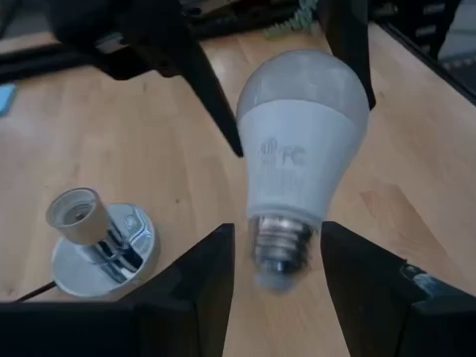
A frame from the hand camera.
> Given that the silver socket at pixel (100, 243) won't move, must the lightbulb at pixel (302, 118) go left or right to reach it? Format: JSON
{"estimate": "left"}
> If someone slid the silver socket at pixel (100, 243) over to the lightbulb at pixel (302, 118), would it travel up or down in the frame? Format: JSON
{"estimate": "up"}
> The lightbulb at pixel (302, 118) doesn't move, so does the silver socket at pixel (100, 243) have to travel farther from the camera or closer to the camera to get to it? Format: JSON
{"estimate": "closer"}
